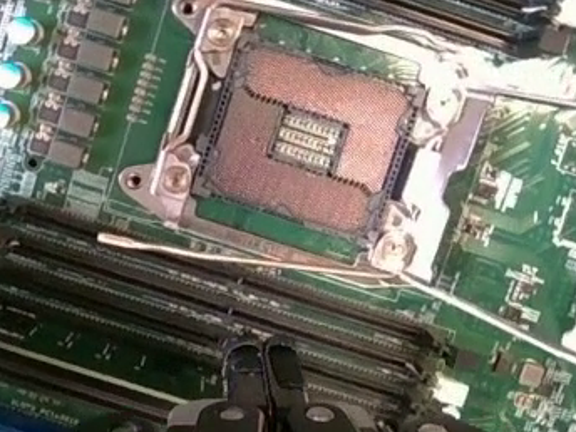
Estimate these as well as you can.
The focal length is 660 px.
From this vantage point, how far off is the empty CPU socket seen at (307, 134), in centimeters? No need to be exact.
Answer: 20 cm
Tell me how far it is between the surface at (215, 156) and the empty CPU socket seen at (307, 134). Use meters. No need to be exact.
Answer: 0.03 m
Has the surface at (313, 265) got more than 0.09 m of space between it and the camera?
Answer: yes
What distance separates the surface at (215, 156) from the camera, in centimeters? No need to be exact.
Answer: 20 cm
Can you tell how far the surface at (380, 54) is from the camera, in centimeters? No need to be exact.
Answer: 20 cm
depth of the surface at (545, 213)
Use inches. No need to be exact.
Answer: 8 in
